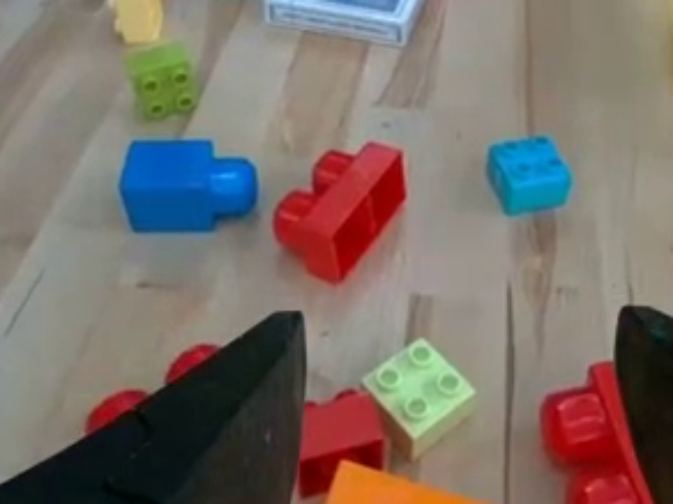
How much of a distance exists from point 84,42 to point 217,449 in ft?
1.463

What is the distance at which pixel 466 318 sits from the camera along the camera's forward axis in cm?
32.7

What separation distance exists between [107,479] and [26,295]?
11.92 inches

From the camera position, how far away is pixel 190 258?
1.161 feet

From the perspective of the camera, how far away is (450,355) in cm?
31.5

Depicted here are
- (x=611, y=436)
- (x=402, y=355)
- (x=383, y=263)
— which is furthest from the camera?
(x=383, y=263)

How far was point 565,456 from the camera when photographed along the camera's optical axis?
10.60 inches

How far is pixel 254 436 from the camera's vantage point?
0.266 feet

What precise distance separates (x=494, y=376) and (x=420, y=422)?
0.050 meters

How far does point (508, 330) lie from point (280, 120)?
0.582 feet

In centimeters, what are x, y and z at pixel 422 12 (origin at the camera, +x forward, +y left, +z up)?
(48.5, -5.8, 15.8)

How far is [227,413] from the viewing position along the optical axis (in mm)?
75

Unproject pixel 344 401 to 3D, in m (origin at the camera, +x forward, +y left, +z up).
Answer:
(0.267, -0.004, -0.053)

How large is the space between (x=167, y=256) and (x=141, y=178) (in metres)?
0.038

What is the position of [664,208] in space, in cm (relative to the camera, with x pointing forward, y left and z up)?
(36.7, -16.8, 2.2)

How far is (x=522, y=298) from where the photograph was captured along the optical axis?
0.333m

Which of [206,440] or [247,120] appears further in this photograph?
[247,120]

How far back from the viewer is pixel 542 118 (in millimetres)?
415

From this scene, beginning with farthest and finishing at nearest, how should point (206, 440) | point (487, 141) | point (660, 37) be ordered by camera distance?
point (660, 37)
point (487, 141)
point (206, 440)

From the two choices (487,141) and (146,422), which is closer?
(146,422)

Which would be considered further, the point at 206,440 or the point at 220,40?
the point at 220,40

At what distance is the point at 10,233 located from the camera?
0.366 m

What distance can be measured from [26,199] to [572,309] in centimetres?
26.8
